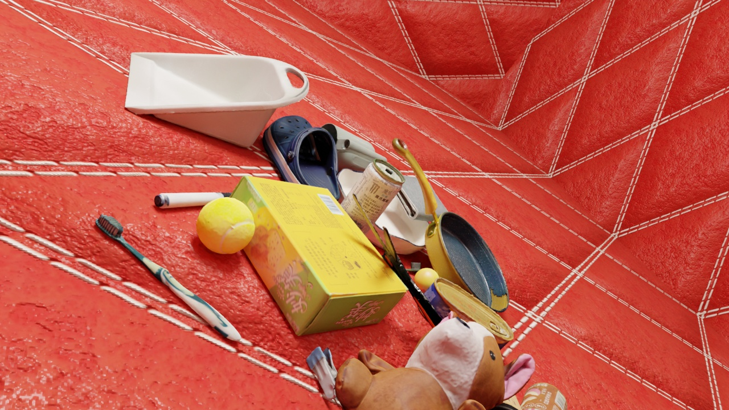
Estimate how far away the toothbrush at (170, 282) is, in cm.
51.9
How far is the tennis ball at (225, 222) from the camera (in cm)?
60.3
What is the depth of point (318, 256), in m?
0.634
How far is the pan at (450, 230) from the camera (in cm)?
89.0
